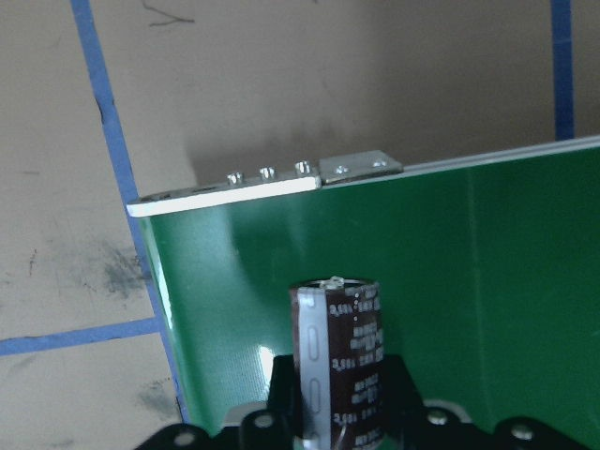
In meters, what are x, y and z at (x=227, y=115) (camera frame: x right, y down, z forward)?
(-0.042, -0.059, 0.238)

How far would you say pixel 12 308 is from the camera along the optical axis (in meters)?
0.27

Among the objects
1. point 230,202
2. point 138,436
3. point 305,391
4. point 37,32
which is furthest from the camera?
point 138,436

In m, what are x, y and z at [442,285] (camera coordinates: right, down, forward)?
(0.060, 0.026, 0.186)

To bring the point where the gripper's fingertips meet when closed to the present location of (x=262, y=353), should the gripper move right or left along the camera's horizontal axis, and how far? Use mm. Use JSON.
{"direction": "left", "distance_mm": 30}

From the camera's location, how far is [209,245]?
0.599ft

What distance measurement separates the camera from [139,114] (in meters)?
0.24

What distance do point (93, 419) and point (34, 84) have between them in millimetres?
213

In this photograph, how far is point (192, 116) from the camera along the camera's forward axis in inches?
9.38

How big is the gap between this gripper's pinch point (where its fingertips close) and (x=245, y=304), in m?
0.05

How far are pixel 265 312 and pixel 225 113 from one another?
0.11 metres

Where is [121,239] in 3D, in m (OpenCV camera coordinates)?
(-0.108, 0.009, 0.256)

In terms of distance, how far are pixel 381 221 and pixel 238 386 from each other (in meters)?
0.10

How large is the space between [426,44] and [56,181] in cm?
21.8

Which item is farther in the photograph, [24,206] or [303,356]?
[24,206]

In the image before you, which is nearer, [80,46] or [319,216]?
[319,216]

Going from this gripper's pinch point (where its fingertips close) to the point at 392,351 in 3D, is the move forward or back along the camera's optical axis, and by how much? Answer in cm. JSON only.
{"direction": "forward", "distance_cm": 3.3}

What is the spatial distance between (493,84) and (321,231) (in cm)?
13.0

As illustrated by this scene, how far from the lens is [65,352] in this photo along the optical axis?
0.904 ft

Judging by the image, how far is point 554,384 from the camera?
0.20 meters

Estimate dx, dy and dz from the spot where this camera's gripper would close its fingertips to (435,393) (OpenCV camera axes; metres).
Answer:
(0.048, 0.019, 0.037)

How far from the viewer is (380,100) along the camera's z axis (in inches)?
9.19

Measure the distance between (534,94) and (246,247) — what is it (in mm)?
174

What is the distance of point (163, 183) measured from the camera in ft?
0.81

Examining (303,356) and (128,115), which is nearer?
(303,356)

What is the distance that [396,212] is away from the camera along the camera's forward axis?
0.586 ft

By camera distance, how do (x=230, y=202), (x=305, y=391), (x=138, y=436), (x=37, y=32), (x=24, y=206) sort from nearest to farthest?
(x=305, y=391), (x=230, y=202), (x=37, y=32), (x=24, y=206), (x=138, y=436)
